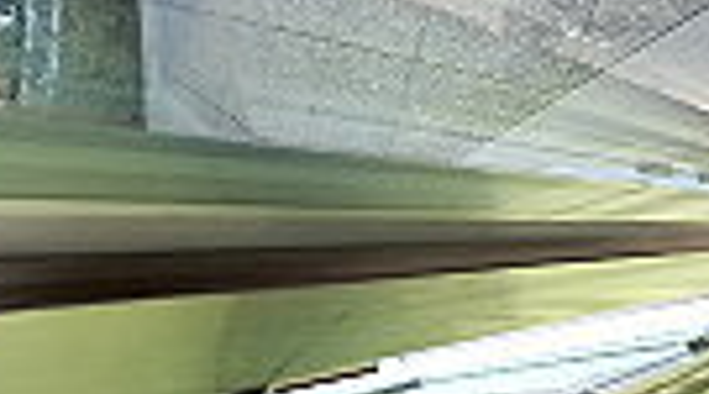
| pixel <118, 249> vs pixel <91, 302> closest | pixel <91, 302> |
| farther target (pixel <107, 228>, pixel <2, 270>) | pixel <107, 228> |
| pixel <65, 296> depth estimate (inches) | 6.8 |
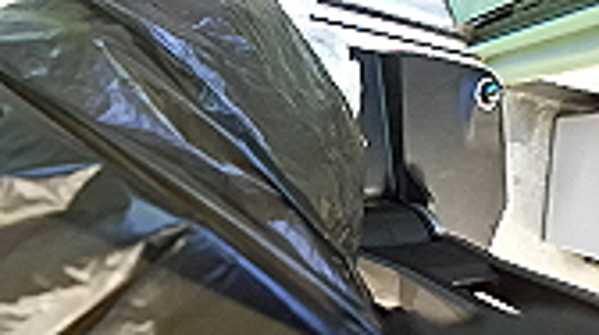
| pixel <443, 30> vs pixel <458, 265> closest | pixel <458, 265> |
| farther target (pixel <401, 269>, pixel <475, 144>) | pixel <475, 144> |
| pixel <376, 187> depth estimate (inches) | 20.5 |
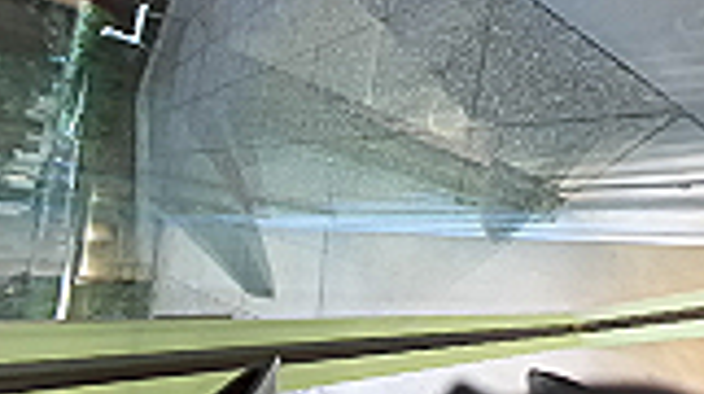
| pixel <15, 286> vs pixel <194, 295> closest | pixel <15, 286> |
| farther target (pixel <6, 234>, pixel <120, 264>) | pixel <120, 264> |
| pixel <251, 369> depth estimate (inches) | 5.5 |
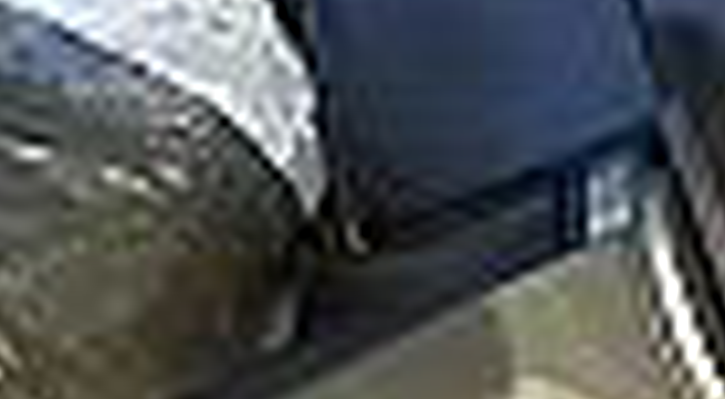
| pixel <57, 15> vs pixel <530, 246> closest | pixel <530, 246> |
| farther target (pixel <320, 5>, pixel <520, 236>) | pixel <320, 5> |
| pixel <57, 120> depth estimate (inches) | 14.2 |
